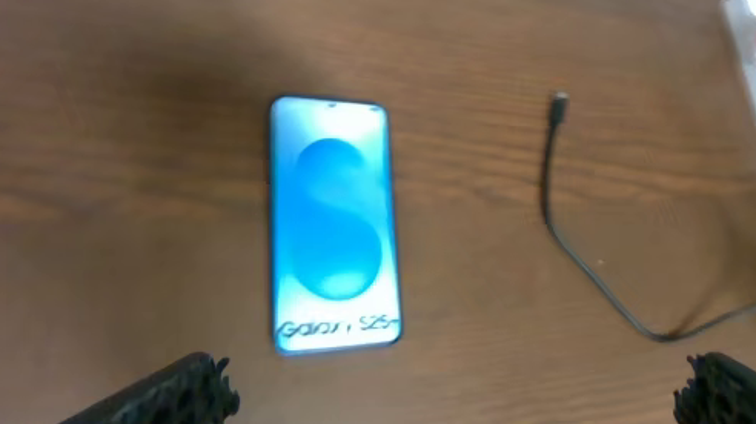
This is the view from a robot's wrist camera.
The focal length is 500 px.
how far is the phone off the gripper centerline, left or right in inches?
Left 2.8 inches.

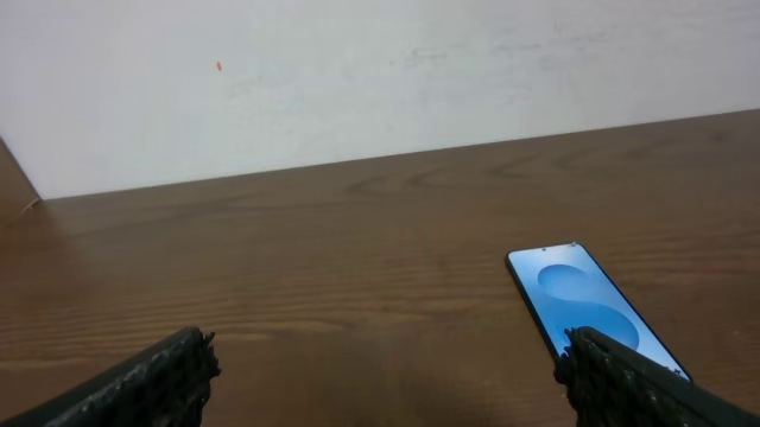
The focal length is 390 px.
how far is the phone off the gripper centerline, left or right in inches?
Right 6.1 inches.

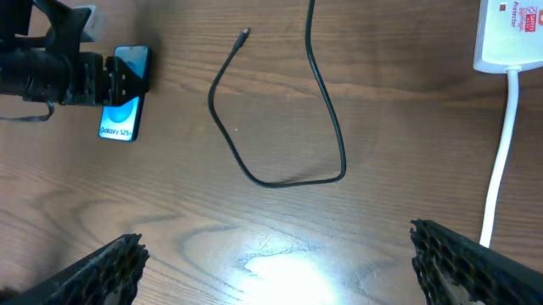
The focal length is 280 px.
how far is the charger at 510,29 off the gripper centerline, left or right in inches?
Right 9.4 inches.

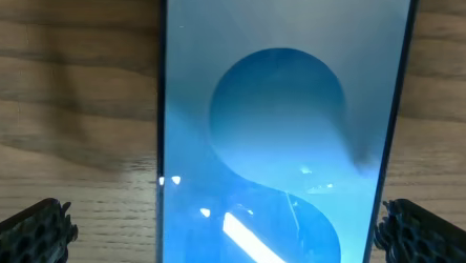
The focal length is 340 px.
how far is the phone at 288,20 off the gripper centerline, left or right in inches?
Right 0.8 inches.

